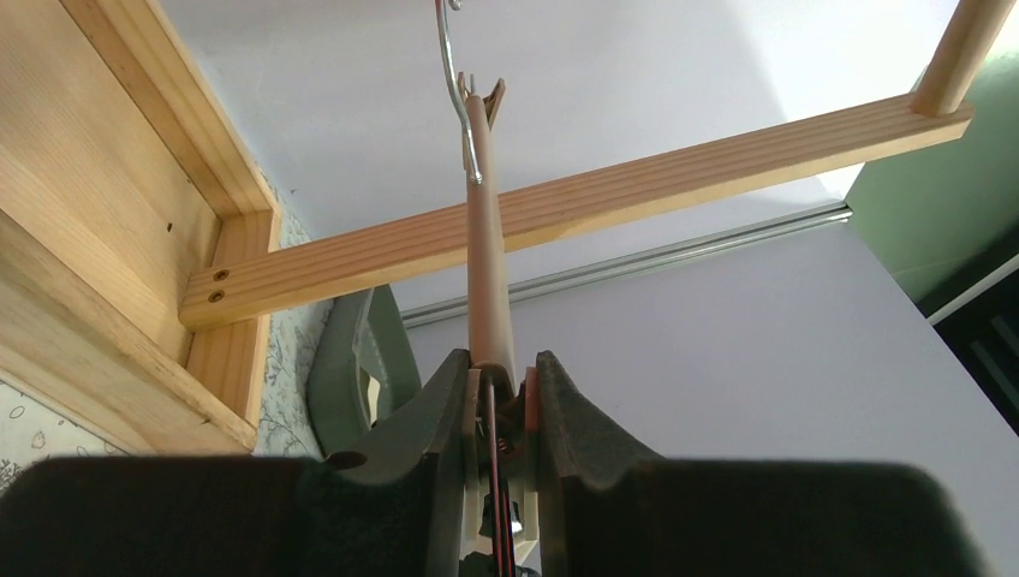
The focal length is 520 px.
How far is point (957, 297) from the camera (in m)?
1.819
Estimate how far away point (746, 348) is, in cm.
87.7
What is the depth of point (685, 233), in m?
0.963
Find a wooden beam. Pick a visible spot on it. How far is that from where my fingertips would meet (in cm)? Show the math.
Where the fingertips would meet: pixel (502, 361), depth ≈ 14.9 cm
Wooden beam: pixel (971, 27), depth ≈ 32.2 cm
Ahead = object depth − fingertip depth = 32.2 − 14.9 = 17.3 cm
Right of the fingertips ≈ 29.1 cm
Down from the fingertips ≈ -18.6 cm
Distance = √(ahead² + right² + down²) = √(17.3² + 29.1² + (-18.6)²) = 38.6 cm
